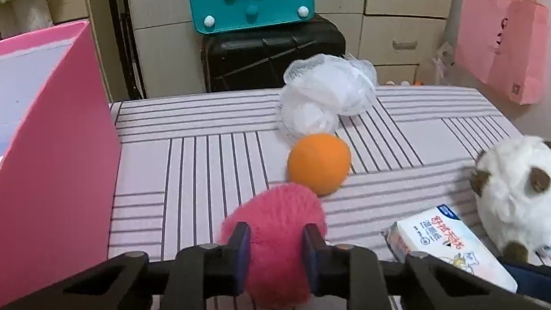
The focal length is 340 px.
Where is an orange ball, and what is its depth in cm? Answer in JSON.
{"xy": [319, 162], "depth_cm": 21.2}
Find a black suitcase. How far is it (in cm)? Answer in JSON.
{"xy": [270, 53], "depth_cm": 77.5}
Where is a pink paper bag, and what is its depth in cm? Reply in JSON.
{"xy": [502, 39], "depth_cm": 71.0}
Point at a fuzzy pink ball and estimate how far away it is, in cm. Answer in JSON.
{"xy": [277, 236], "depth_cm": 12.9}
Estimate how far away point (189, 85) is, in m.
1.035
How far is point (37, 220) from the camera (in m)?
0.106
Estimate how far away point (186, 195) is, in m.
0.226
